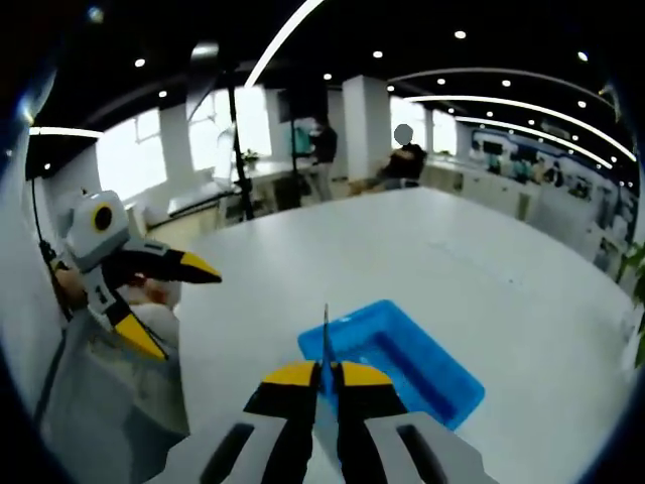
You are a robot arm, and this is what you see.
Could you estimate how far pixel (x=478, y=373) is from the camera?
A: 18.9 cm B: 10.0 cm C: 5.3 cm D: 2.8 cm
-> A: 18.9 cm
Along the viewing direction, how far away is pixel (x=410, y=286)?
A: 17.3 cm B: 71.9 cm C: 35.3 cm D: 8.5 cm
-> C: 35.3 cm
Need the farther of pixel (x=159, y=226) and pixel (x=435, y=215) from the camera.
A: pixel (x=435, y=215) B: pixel (x=159, y=226)
-> B: pixel (x=159, y=226)
Estimate how far from the lens pixel (x=498, y=222) is.
A: 114.6 cm B: 61.5 cm
-> B: 61.5 cm
Which would the camera see as farther away: pixel (x=400, y=312) or pixel (x=409, y=151)?
A: pixel (x=409, y=151) B: pixel (x=400, y=312)
-> A: pixel (x=409, y=151)
